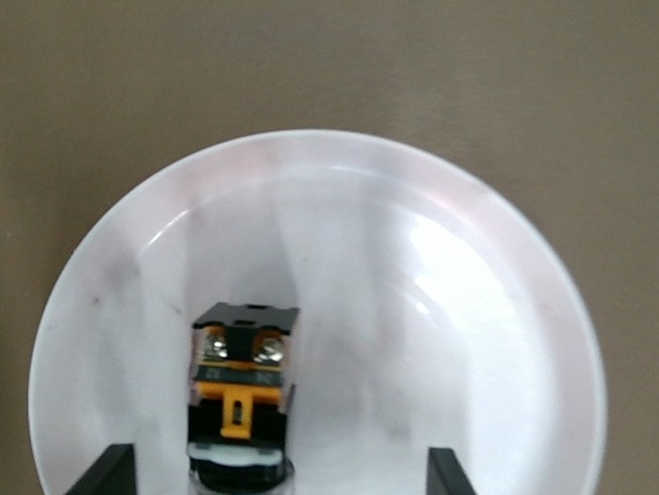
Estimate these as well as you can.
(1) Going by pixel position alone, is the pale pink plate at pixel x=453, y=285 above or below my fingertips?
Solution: Above.
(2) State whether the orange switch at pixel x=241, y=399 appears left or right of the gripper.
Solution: Left.
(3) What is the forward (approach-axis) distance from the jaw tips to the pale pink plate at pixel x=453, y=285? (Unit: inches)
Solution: Roughly 0.7 inches.
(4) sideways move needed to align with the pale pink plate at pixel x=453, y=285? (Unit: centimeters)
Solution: Right by 5.6 centimeters.
